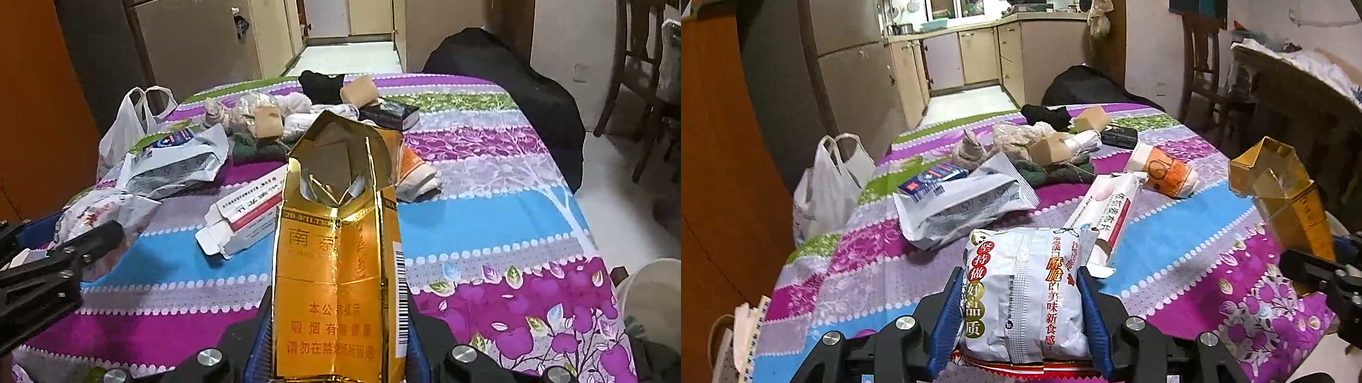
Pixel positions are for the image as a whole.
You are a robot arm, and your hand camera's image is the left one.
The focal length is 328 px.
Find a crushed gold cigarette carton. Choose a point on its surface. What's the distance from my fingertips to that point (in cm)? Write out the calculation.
Where the fingertips would meet: at (340, 305), depth ≈ 12.9 cm
Crushed gold cigarette carton: at (334, 280), depth ≈ 11.3 cm
Ahead = object depth - fingertip depth = 11.3 - 12.9 = -1.6 cm
Right of the fingertips ≈ -0.2 cm
Down from the fingertips ≈ -1.4 cm
Distance = sqrt(ahead^2 + right^2 + down^2) = sqrt((-1.6)^2 + (-0.2)^2 + (-1.4)^2) = 2.1 cm
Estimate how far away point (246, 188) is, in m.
0.28
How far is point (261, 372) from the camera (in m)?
0.08
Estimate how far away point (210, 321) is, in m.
0.21
